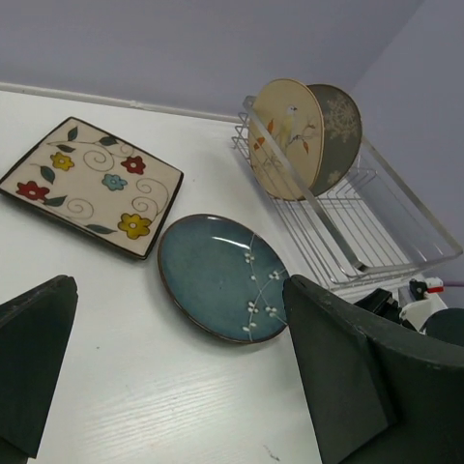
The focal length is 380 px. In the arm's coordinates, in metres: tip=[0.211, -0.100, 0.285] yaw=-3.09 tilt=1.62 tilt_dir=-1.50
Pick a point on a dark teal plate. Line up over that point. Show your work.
Dark teal plate: at (222, 275)
Spot straight below the gripper: (68, 448)
Gap right in the picture ≈ 0.166 m
Gap up in the picture ≈ 0.238 m
Picture right, in the arm's axes = (cos(yaw), sin(yaw)) = (cos(-3.09), sin(-3.09)) = (-0.999, -0.052)
Picture up, in the arm's axes = (-sin(yaw), cos(yaw)) = (0.052, -0.999)
Move = gap right * picture right + gap up * picture up = 0.166 * (-0.999, -0.052) + 0.238 * (0.052, -0.999) = (-0.153, -0.246) m
Target = tip + move = (0.211, -0.100) + (-0.153, -0.246) = (0.058, -0.346) m
Distance to move = sqrt((-0.153)^2 + (-0.246)^2) = 0.290 m
Lined up to begin with (within 0.02 m)? 0.290 >= 0.02, so no
